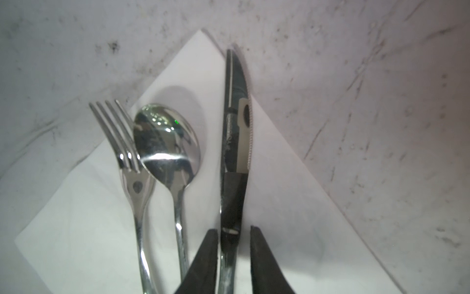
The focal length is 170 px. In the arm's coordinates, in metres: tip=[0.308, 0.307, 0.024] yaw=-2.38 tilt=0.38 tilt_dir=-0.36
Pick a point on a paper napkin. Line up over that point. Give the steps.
Paper napkin: pixel (292, 203)
Spot straight below the gripper: (230, 236)
Offset right in the picture ~ 0.035 m
Offset up in the picture ~ 0.019 m
Picture right, in the arm's axes = (cos(yaw), sin(yaw)) = (cos(-2.38), sin(-2.38)) = (-0.724, -0.690)
Picture up, in the arm's axes = (-sin(yaw), cos(yaw)) = (0.690, -0.724)
Move = offset right * picture right + offset up * picture up = 0.035 * (-0.724, -0.690) + 0.019 * (0.690, -0.724) = (-0.012, -0.038) m
New position = tip + move = (0.308, 0.307) + (-0.012, -0.038) = (0.296, 0.269) m
Distance to move = sqrt((-0.012)**2 + (-0.038)**2) = 0.040 m
Lined up before moving (within 0.02 m)? 0.040 >= 0.02, so no
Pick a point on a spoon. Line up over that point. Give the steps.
Spoon: pixel (165, 142)
Spot straight below the gripper: (230, 236)
Offset right in the picture ~ -0.029 m
Offset up in the picture ~ 0.052 m
Picture right, in the arm's axes = (cos(yaw), sin(yaw)) = (cos(-2.38), sin(-2.38)) = (-0.724, -0.690)
Picture up, in the arm's axes = (-sin(yaw), cos(yaw)) = (0.690, -0.724)
Move = offset right * picture right + offset up * picture up = -0.029 * (-0.724, -0.690) + 0.052 * (0.690, -0.724) = (0.057, -0.018) m
New position = tip + move = (0.308, 0.307) + (0.057, -0.018) = (0.365, 0.289) m
Distance to move = sqrt(0.057**2 + (-0.018)**2) = 0.060 m
Lined up before moving (within 0.02 m)? 0.060 >= 0.02, so no
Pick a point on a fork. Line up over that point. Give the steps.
Fork: pixel (122, 142)
Spot straight below the gripper: (230, 236)
Offset right in the picture ~ -0.066 m
Offset up in the picture ~ 0.050 m
Picture right, in the arm's axes = (cos(yaw), sin(yaw)) = (cos(-2.38), sin(-2.38)) = (-0.724, -0.690)
Picture up, in the arm's axes = (-sin(yaw), cos(yaw)) = (0.690, -0.724)
Move = offset right * picture right + offset up * picture up = -0.066 * (-0.724, -0.690) + 0.050 * (0.690, -0.724) = (0.082, 0.009) m
New position = tip + move = (0.308, 0.307) + (0.082, 0.009) = (0.390, 0.316) m
Distance to move = sqrt(0.082**2 + 0.009**2) = 0.082 m
Lined up before moving (within 0.02 m)? 0.082 >= 0.02, so no
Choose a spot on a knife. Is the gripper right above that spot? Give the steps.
Knife: pixel (235, 114)
Spot straight below the gripper: (230, 236)
Offset right in the picture ~ 0.003 m
Offset up in the picture ~ 0.064 m
Picture right, in the arm's axes = (cos(yaw), sin(yaw)) = (cos(-2.38), sin(-2.38)) = (-0.724, -0.690)
Picture up, in the arm's axes = (-sin(yaw), cos(yaw)) = (0.690, -0.724)
Move = offset right * picture right + offset up * picture up = 0.003 * (-0.724, -0.690) + 0.064 * (0.690, -0.724) = (0.042, -0.048) m
New position = tip + move = (0.308, 0.307) + (0.042, -0.048) = (0.350, 0.259) m
Distance to move = sqrt(0.042**2 + (-0.048)**2) = 0.064 m
Lined up (within 0.02 m)? 0.064 >= 0.02, so no
